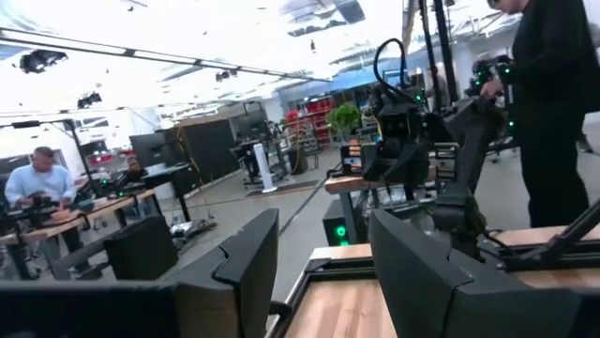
[request] Would you say the surface at 56,126 is behind the surface at 423,111, depth-wise, from the camera's view?
[reply] yep
[request] What distance is the surface at 114,52 from the camera at?
[reply] 12.9ft
[request] Depth check: which is nearer the camera, the surface at 103,222 or the surface at 32,61?
[reply] the surface at 103,222
[request] How far off is the surface at 168,81 from the surface at 32,61?
[reply] 6.0ft
[request] Need depth of the surface at 106,134 from the camera.
[reply] 15.9ft
[request] What's the range from the camera to the surface at 168,81?
[reply] 17.4ft
[request] Report the point-to-point distance between the surface at 114,52 and the surface at 56,126.
[reply] 4.8ft
